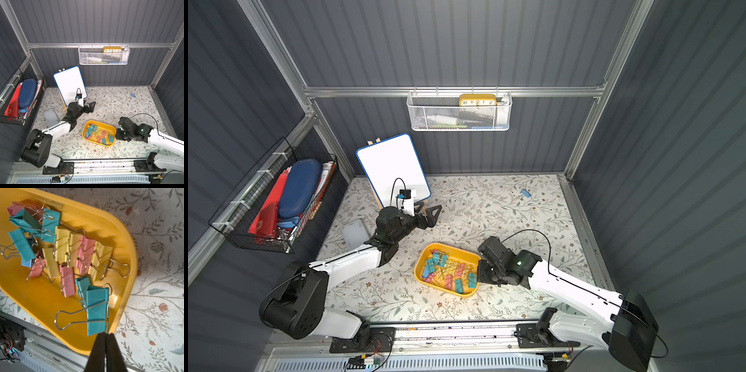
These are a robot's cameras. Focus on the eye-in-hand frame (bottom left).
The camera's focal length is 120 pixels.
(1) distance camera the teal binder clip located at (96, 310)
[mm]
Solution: About 160 mm
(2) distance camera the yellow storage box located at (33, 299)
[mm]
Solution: About 209 mm
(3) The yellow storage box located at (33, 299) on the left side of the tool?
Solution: Yes
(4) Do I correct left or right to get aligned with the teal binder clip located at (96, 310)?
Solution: Left
